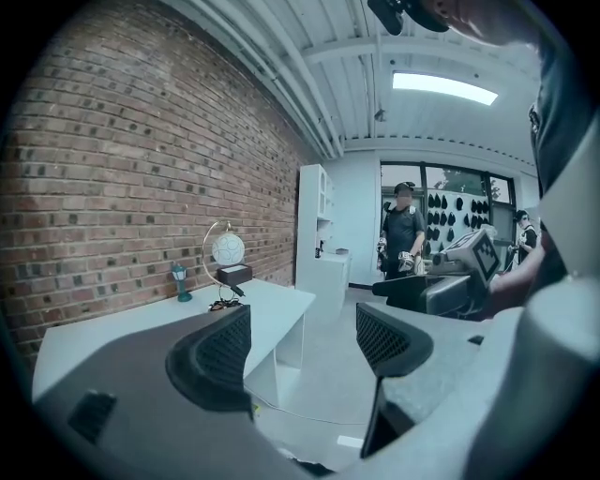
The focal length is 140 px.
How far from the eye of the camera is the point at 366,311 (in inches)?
2.78

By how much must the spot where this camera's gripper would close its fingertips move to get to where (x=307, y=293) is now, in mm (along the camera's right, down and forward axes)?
(32, 271, 688)

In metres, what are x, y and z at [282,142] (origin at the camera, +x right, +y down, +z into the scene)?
(-0.201, -1.051, 1.351)

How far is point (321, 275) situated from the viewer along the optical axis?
5.308 ft

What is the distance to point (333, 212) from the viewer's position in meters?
2.585

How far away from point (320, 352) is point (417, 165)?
342.6 centimetres

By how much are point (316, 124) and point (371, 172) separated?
138.2cm

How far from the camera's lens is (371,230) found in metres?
2.382

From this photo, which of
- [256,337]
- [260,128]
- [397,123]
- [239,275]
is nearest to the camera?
[256,337]

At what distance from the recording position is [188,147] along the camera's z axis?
56.2 cm

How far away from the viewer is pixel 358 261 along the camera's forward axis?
2493 millimetres

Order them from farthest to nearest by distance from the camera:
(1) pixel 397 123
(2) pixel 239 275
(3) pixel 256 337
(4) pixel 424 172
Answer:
(4) pixel 424 172 → (1) pixel 397 123 → (2) pixel 239 275 → (3) pixel 256 337

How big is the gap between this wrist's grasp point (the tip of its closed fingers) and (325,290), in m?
1.619

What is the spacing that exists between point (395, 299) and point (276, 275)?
135.6 centimetres

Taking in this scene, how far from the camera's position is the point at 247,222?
1.050 metres

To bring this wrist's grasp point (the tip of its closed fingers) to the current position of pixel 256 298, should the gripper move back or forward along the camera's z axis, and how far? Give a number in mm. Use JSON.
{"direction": "forward", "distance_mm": 591}

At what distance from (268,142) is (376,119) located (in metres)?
1.287

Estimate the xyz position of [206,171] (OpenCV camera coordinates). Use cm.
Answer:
(-55.5, -39.9, 69.5)

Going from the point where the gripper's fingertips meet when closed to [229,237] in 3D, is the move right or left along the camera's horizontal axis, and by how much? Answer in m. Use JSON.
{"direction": "left", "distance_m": 0.290}

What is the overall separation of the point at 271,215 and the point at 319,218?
0.696m

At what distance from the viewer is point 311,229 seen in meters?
1.633

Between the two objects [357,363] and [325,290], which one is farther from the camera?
[325,290]

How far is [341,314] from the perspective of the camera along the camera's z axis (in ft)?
5.418

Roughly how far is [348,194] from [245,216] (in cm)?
205.9

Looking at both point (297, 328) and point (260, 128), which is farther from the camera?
point (260, 128)

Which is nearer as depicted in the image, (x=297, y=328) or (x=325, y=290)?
(x=297, y=328)

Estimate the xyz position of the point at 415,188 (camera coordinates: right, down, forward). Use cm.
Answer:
(221.2, -96.6, 220.9)
